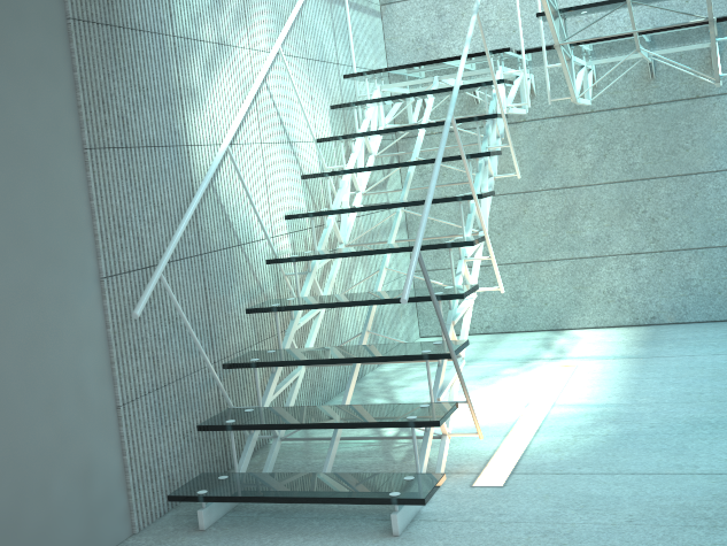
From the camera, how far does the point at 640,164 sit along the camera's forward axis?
5.71 meters

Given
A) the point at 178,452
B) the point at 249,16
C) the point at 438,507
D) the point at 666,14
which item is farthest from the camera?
the point at 666,14

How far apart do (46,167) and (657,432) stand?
229 centimetres

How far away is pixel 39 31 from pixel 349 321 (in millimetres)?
2576

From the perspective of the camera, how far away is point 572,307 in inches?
234

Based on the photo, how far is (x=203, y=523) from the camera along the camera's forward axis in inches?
124

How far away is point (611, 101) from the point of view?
18.7 ft

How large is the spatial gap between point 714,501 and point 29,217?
6.83 ft

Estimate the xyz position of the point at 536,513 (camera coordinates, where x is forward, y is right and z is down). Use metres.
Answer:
(3.03, 0.49, 0.69)

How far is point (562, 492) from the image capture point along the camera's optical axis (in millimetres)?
3183

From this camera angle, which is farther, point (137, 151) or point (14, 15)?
point (137, 151)

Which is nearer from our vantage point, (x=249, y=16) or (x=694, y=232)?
(x=249, y=16)

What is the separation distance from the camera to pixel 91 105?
3107 millimetres

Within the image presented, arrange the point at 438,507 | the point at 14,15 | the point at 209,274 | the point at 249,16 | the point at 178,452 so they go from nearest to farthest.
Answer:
the point at 14,15 < the point at 438,507 < the point at 178,452 < the point at 209,274 < the point at 249,16

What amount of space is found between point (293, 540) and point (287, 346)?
3.26ft

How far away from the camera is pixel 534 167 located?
5.89 meters

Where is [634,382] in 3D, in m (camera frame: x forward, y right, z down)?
(4.51, 1.16, 0.46)

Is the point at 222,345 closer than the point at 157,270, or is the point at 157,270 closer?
the point at 157,270

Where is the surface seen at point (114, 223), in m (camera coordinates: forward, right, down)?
(3.19, -0.79, -0.16)

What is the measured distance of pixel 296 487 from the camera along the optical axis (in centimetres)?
312

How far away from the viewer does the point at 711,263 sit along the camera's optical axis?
18.6 ft

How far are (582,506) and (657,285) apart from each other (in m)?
2.96

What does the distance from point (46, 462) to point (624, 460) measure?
72.4 inches
